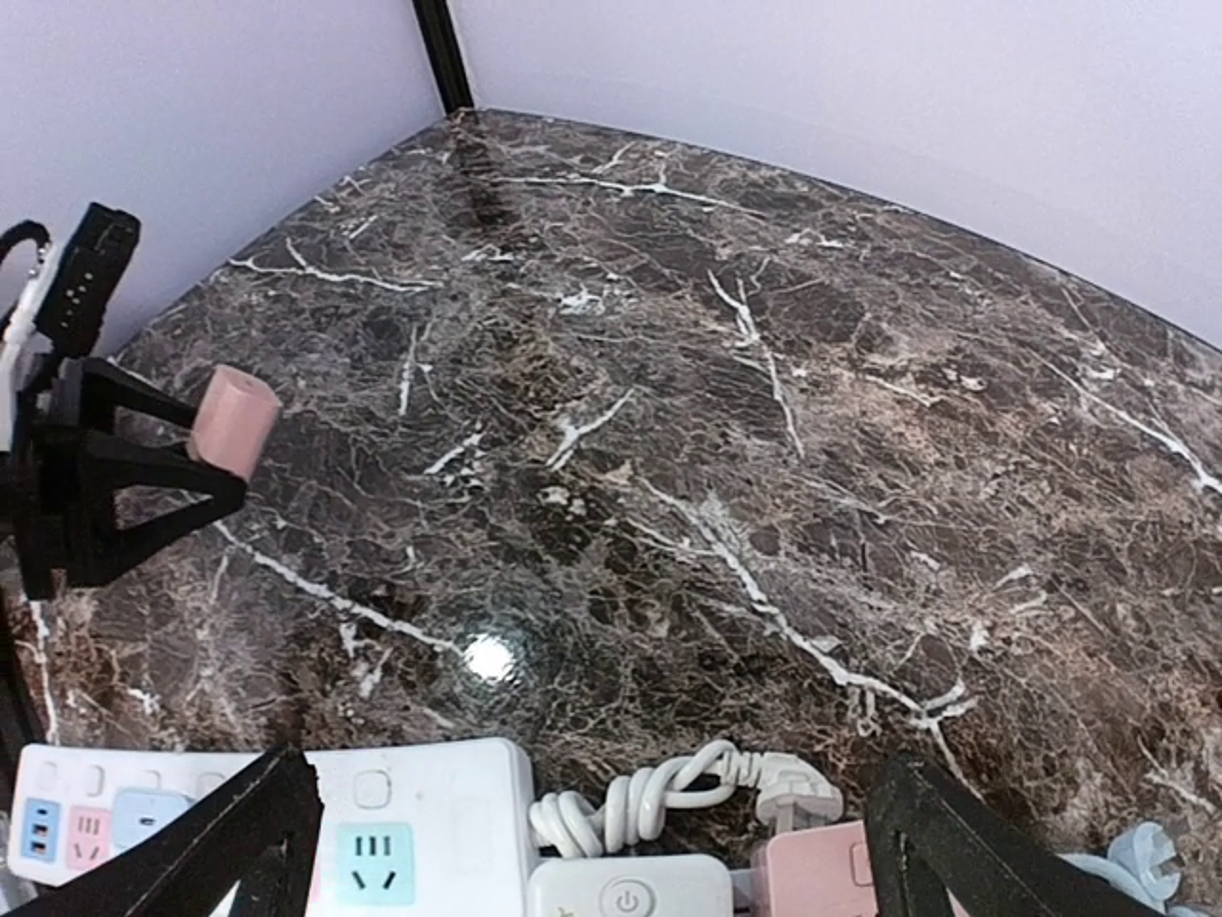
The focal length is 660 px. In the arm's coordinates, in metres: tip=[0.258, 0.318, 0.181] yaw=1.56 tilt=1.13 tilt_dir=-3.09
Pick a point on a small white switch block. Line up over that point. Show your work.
Small white switch block: pixel (631, 893)
Where the gripper would land: (654, 861)
Gap right in the picture ≈ -0.002 m
Gap up in the picture ≈ -0.015 m
Picture right, in the arm's axes = (cos(yaw), sin(yaw)) = (cos(1.56), sin(1.56)) = (0.011, 1.000)
Picture up, in the arm's axes = (-sin(yaw), cos(yaw)) = (-1.000, 0.011)
Move = gap right * picture right + gap up * picture up = -0.002 * (0.011, 1.000) + (-0.015) * (-1.000, 0.011) = (0.015, -0.002) m
Target = tip + move = (0.258, 0.318) + (0.015, -0.002) = (0.273, 0.316) m
Length of the move = sqrt(0.015^2 + (-0.002)^2) = 0.015 m
Lined up already (within 0.02 m)? 0.015 < 0.02, so yes
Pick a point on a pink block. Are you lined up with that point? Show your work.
Pink block: pixel (821, 883)
Where the gripper would land: (654, 861)
Gap right in the picture ≈ 0.049 m
Gap up in the picture ≈ -0.016 m
Picture right, in the arm's axes = (cos(yaw), sin(yaw)) = (cos(1.56), sin(1.56)) = (0.011, 1.000)
Picture up, in the arm's axes = (-sin(yaw), cos(yaw)) = (-1.000, 0.011)
Move = gap right * picture right + gap up * picture up = 0.049 * (0.011, 1.000) + (-0.016) * (-1.000, 0.011) = (0.017, 0.049) m
Target = tip + move = (0.258, 0.318) + (0.017, 0.049) = (0.275, 0.367) m
Length of the move = sqrt(0.017^2 + 0.049^2) = 0.052 m
Lined up (within 0.02 m)? 0.052 >= 0.02, so no
